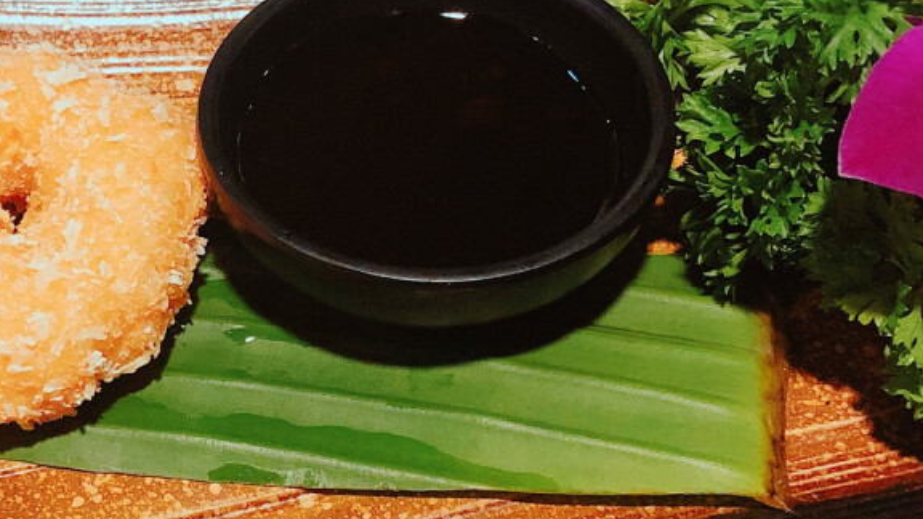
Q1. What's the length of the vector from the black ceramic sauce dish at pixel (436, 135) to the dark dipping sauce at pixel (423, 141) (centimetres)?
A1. 0.3 centimetres

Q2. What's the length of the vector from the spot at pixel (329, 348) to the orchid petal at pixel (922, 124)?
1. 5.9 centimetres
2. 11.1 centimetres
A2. 2.

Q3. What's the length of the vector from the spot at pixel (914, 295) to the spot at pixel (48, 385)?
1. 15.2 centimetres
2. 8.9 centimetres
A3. 1.

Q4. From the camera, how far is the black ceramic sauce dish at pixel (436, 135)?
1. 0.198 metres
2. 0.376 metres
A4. 2.

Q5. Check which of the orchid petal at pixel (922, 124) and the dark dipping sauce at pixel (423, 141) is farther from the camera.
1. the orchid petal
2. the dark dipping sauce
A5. 2.

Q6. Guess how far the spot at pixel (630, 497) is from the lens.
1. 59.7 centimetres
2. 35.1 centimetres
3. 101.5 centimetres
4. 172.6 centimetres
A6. 2.

